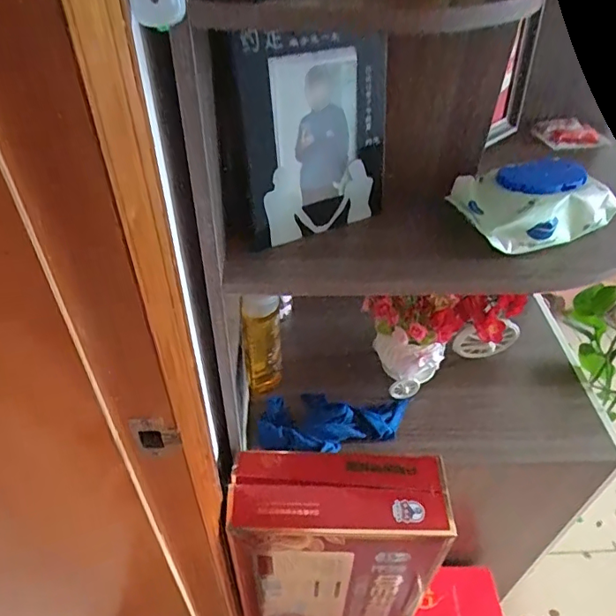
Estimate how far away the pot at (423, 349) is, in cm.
80.6
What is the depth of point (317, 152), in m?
0.506
